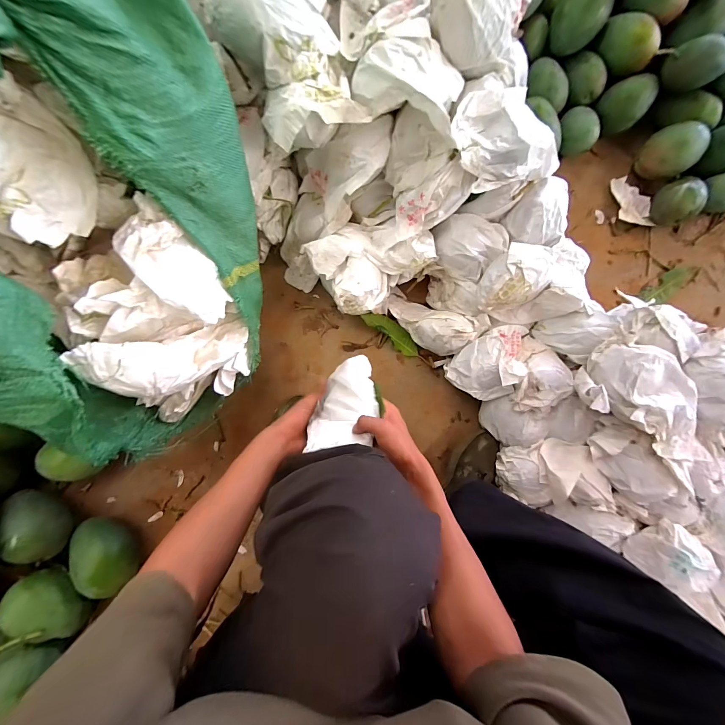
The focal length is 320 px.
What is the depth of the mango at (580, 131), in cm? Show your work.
Opposite edges: (578, 106), (578, 155)
Physical size ~ 11.5 cm
Apparent size = 155 - 106 = 49 px
Distance from the camera = focal length * physical size / apparent size = 320 * 11.5 / 49 = 75.1 cm
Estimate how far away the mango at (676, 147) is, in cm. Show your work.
Opposite edges: (636, 174), (707, 126)
Physical size ~ 20.5 cm
Apparent size = sqrt((707 - 636)**2 + (174 - 126)**2) = 86 px
Distance from the camera = focal length * physical size / apparent size = 320 * 20.5 / 86 = 76.3 cm
